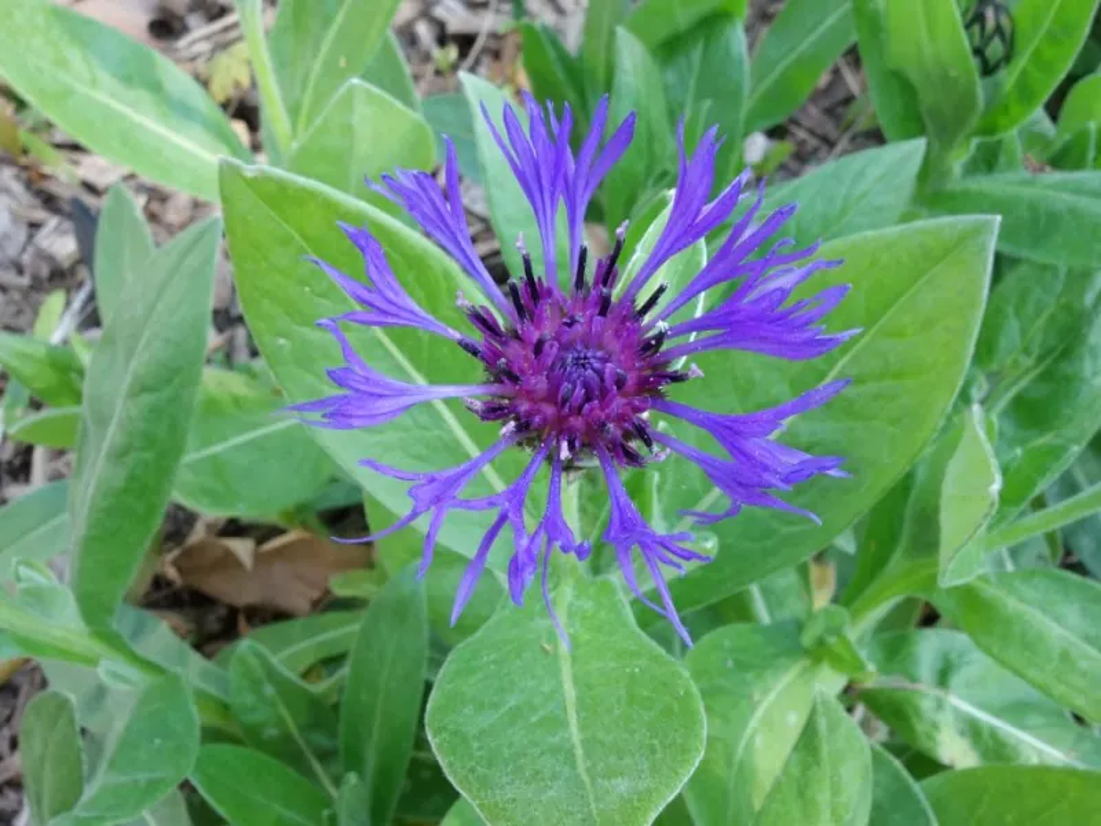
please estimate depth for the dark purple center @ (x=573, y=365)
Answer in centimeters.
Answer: ~17.8 centimeters
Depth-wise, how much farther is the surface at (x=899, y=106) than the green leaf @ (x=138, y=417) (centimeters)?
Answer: ~3.8 centimeters
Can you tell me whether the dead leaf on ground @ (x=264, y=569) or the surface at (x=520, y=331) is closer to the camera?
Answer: the surface at (x=520, y=331)
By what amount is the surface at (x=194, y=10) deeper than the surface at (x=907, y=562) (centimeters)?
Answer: ~13.3 centimeters
